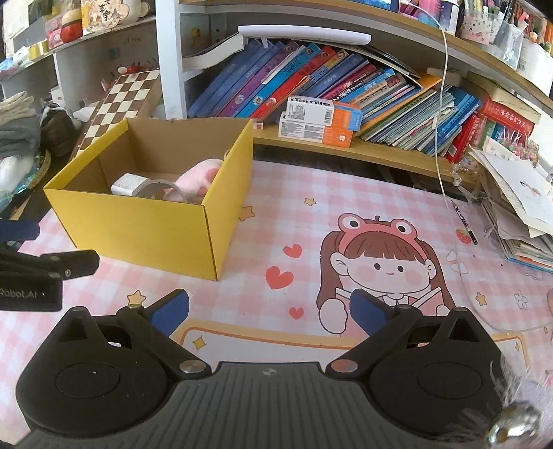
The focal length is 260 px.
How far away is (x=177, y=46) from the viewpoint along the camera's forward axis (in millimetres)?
353

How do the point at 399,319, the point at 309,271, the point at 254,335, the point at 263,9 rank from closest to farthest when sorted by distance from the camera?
the point at 399,319 < the point at 254,335 < the point at 309,271 < the point at 263,9

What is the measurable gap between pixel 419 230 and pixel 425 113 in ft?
0.880

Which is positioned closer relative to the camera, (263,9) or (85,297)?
(85,297)

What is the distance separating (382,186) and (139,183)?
0.427 metres

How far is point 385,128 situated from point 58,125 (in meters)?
0.702

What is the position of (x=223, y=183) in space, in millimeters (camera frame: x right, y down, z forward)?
(-47, -49, 266)

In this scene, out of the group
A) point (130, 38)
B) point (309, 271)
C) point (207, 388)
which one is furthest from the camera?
point (130, 38)

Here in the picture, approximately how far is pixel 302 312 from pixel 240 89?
0.447 meters

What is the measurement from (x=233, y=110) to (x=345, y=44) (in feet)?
0.904

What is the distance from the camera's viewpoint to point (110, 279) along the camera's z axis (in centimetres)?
28.7

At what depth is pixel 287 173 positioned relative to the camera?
46.9cm

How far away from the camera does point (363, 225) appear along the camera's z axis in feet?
1.255

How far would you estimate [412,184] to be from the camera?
1.890ft

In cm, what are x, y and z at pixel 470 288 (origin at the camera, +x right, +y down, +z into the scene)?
(31.2, 9.0, 29.9)

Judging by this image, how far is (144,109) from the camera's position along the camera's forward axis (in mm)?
442

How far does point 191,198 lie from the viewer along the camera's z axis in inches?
13.05

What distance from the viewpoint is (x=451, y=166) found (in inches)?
19.17

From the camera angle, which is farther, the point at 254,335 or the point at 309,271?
the point at 309,271

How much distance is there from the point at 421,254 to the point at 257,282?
0.253m

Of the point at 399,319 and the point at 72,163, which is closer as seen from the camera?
the point at 399,319

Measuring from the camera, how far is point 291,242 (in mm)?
350

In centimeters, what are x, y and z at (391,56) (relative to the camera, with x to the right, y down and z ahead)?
(24.6, -34.5, 38.3)
